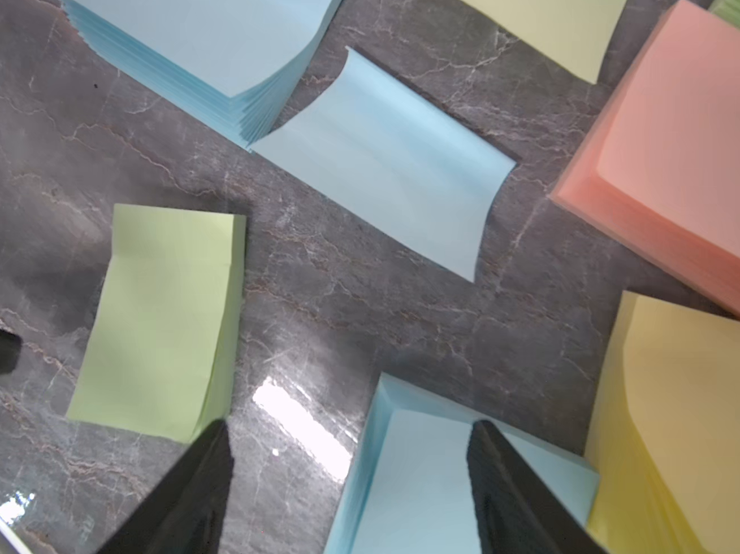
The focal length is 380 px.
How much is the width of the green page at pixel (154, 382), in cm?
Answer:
5.7 centimetres
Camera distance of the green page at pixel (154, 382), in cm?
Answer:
14.6 centimetres
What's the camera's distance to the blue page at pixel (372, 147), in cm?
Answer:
15.2 centimetres
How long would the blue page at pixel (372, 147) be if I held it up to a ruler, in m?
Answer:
0.082 metres
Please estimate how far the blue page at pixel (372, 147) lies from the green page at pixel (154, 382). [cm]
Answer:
12.0 centimetres
